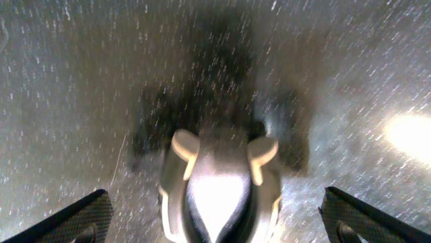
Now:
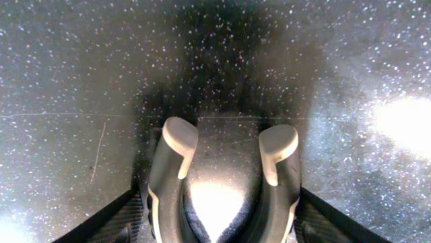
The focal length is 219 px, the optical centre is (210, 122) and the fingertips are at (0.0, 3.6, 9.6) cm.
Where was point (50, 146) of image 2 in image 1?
[80, 155]
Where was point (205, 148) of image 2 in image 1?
[205, 155]
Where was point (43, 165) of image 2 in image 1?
[73, 170]
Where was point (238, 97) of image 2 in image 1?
[231, 114]
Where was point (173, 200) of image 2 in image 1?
[179, 198]
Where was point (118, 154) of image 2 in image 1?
[134, 161]
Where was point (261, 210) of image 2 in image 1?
[251, 207]
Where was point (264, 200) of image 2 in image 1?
[254, 196]
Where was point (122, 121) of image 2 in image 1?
[139, 135]
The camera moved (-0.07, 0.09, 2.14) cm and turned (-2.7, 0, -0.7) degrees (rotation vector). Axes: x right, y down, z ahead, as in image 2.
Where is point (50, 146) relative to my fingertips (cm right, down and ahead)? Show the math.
Match in image 1: (80, 155)
Lens distortion: small
With the camera's turn undone = (80, 155) rotated by (2.7, 0, 0.7) degrees = (80, 143)
Parallax in x = 80 - 50 = 30 px
Pixels from centre = 80 - 210 = -130 px
Depth = (focal length * move right - pixels from centre * move ahead) / parallax = (219 * (-0.07) - (-130) * 2.14) / 30 = (-15.33 - (-278.2)) / 30 = 262.87 / 30 = 8.8 cm
Right of the camera = (x - centre x) * depth / focal length = (50 - 210) * 8.8 / 219 = -6.4 cm
Down from the camera = (y - centre y) * depth / focal length = (146 - 122) * 8.8 / 219 = 1.0 cm
Offset = (right, down, depth) - fingertips = (-6.4, 1.0, 8.8) - (0.0, 3.6, 9.6) = (-6.4, -2.6, -0.8) cm
Would the fingertips close on that exact spot? no
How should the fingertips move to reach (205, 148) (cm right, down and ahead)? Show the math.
Match in image 1: (205, 155)
Lens distortion: small
With the camera's turn undone = (205, 155) rotated by (2.7, 0, 0.7) degrees = (205, 144)
Parallax in y = 144 - 148 = -4 px, too small to triangulate
Depth: about 8.7 cm
Right of the camera = (x - centre x) * depth / focal length = (205 - 210) * 8.7 / 219 = -0.2 cm
Down from the camera = (y - centre y) * depth / focal length = (148 - 122) * 8.7 / 219 = 1.0 cm
Offset = (right, down, depth) - fingertips = (-0.2, 1.0, 8.7) - (0.0, 3.6, 9.6) = (-0.2, -2.6, -0.9) cm
Would the fingertips close on that exact spot? no
